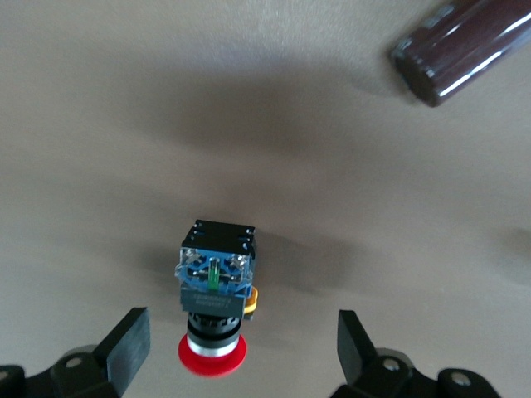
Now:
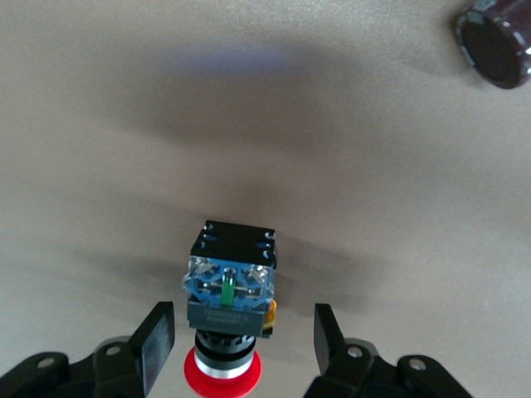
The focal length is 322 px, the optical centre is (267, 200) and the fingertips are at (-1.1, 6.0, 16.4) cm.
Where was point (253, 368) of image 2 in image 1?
[239, 348]
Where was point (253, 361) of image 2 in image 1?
[239, 342]
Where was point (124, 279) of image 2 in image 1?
[126, 264]
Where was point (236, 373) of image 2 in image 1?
[224, 352]
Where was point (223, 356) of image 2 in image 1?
[211, 337]
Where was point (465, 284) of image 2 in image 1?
[423, 273]
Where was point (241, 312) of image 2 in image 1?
[225, 296]
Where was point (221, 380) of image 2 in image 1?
[210, 358]
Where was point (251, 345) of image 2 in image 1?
[236, 327]
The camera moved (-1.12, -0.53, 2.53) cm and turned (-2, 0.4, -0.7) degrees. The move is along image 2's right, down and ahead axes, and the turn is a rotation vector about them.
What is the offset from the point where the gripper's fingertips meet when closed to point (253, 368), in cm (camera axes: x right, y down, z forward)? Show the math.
In image 1: (239, 348)
Lens distortion: small
With the camera's turn undone = (239, 348) rotated by (2, -0.4, 0.7) degrees = (235, 334)
Disparity in y = 334 - 368 = -34 px
Pixels from centre = 334 - 200 = 134 px
Depth = (focal length · move down - pixels from centre · move ahead) / disparity = (322 · (-0.53) - 134 · 2.53) / (-34) = (-170.66 - 339.02) / (-34) = -509.68 / (-34) = 15.0 cm
Right of the camera = (x - centre x) · depth / focal length = (253 - 267) · 15.0 / 322 = -0.7 cm
Down from the camera = (y - centre y) · depth / focal length = (368 - 200) · 15.0 / 322 = 7.8 cm
Offset = (right, down, depth) - fingertips = (-0.7, 7.8, 15.0) - (-1.1, 6.0, 16.4) = (0.4, 1.8, -1.4) cm
Would the fingertips close on that exact spot? maybe
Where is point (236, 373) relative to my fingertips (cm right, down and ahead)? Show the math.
In image 1: (224, 352)
Lens distortion: small
With the camera's turn undone = (224, 352) rotated by (2, -0.4, 0.7) degrees = (221, 338)
Disparity in y = 338 - 373 = -35 px
Pixels from centre = 338 - 200 = 138 px
Depth = (focal length · move down - pixels from centre · move ahead) / disparity = (322 · (-0.53) - 138 · 2.53) / (-35) = (-170.66 - 349.14) / (-35) = -519.8 / (-35) = 14.9 cm
Right of the camera = (x - centre x) · depth / focal length = (236 - 267) · 14.9 / 322 = -1.4 cm
Down from the camera = (y - centre y) · depth / focal length = (373 - 200) · 14.9 / 322 = 8.0 cm
Offset = (right, down, depth) - fingertips = (-1.4, 8.0, 14.9) - (-1.1, 6.0, 16.4) = (-0.3, 2.0, -1.5) cm
Would the fingertips close on that exact spot? no
